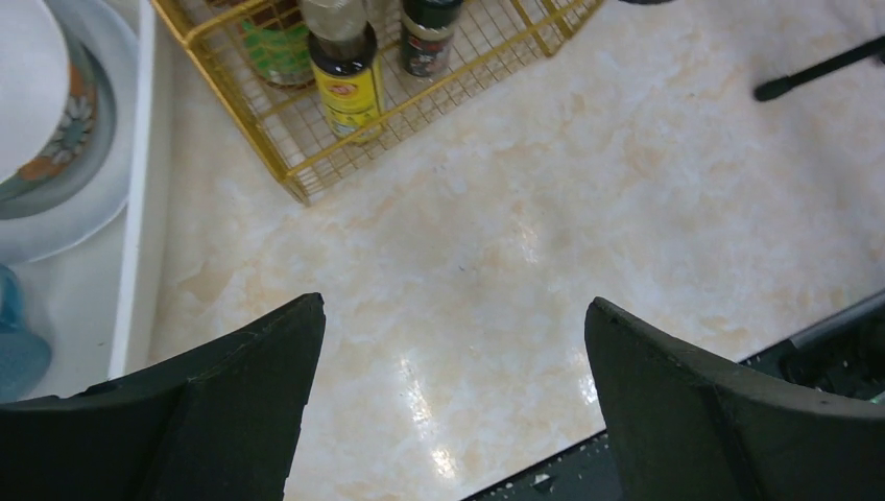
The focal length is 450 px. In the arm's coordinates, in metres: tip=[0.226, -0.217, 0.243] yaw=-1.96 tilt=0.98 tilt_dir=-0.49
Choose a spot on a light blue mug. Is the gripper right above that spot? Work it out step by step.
Light blue mug: pixel (26, 354)
Going straight down, the gripper lands at: (409, 302)
Error right in the image ≈ -0.257 m
Error up in the image ≈ -0.034 m
Image right, in the arm's axes = (cos(yaw), sin(yaw)) = (cos(-1.96), sin(-1.96)) = (-0.379, -0.925)
Image up, in the arm's axes = (-sin(yaw), cos(yaw)) = (0.925, -0.379)
Move = error right × image right + error up × image up = -0.257 × (-0.379, -0.925) + (-0.034) × (0.925, -0.379) = (0.066, 0.251) m
Target = tip + move = (0.226, -0.217) + (0.066, 0.251) = (0.292, 0.034) m
Length of the move = √(0.066² + 0.251²) = 0.260 m
Lined up (within 0.02 m)? 0.260 ≥ 0.02, so no
